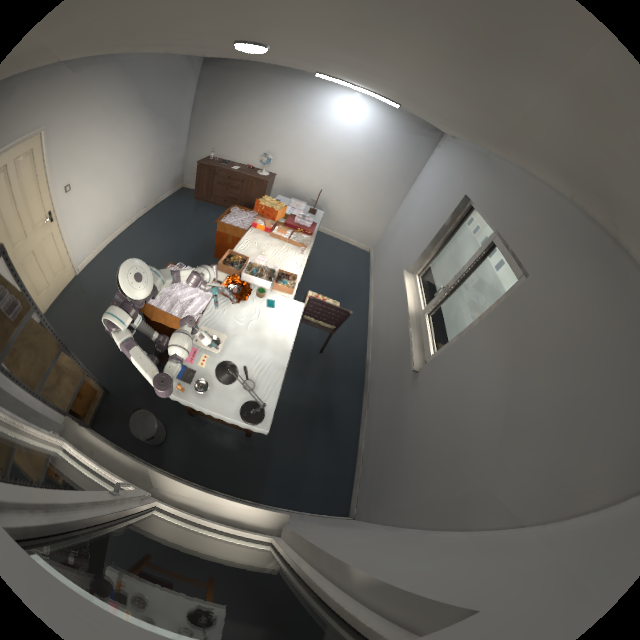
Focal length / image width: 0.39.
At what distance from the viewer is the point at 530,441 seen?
75.4 cm

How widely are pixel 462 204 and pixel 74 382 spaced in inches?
152.31

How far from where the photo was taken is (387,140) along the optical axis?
3035 mm

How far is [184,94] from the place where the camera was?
2.372 metres

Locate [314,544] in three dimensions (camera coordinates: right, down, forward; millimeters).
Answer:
(-19, 774, 603)

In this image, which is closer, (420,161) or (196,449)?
(196,449)

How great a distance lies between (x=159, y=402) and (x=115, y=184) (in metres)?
2.996

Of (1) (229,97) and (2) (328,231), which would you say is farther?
(2) (328,231)

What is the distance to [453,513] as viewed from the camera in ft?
3.100

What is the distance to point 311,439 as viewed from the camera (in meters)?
2.243

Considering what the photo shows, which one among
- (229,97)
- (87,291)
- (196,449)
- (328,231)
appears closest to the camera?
(196,449)

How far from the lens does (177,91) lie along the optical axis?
7.168 ft

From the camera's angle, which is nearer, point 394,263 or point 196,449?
point 196,449

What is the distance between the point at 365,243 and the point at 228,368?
13.263 ft

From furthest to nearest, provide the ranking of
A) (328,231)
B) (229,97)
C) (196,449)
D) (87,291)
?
(328,231), (229,97), (87,291), (196,449)

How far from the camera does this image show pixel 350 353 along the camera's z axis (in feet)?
9.998

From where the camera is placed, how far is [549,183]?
90.6 cm

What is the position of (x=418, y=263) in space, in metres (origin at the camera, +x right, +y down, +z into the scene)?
(1.158, -0.664, 2.696)

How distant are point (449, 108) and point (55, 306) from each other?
4.417 metres

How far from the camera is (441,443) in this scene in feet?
4.387

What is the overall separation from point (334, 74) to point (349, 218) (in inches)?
102.49

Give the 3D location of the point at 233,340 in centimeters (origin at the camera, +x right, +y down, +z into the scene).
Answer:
(-64.3, 15.2, 175.6)

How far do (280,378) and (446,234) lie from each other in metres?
2.196
